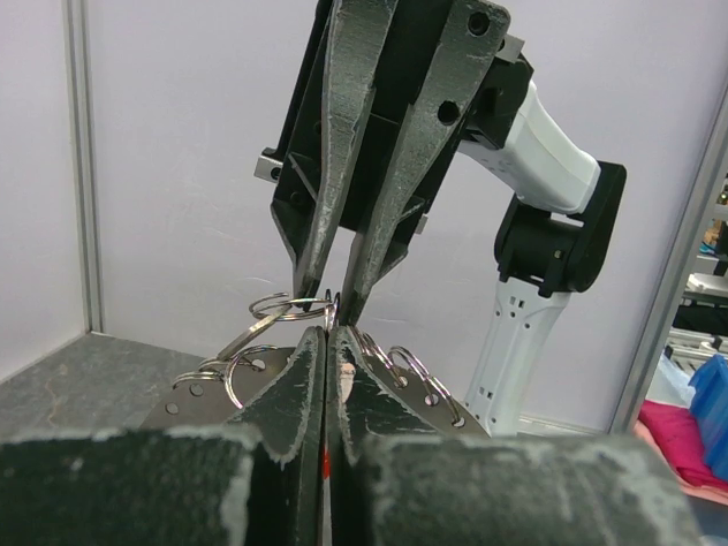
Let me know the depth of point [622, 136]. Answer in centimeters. About 73.9 centimeters.
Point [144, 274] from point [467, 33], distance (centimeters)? About 92.6 centimeters.
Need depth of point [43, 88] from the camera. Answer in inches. About 31.6 inches.
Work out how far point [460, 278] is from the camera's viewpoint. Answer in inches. About 33.5 inches.
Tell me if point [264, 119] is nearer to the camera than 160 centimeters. Yes.
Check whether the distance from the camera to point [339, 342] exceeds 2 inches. Yes.
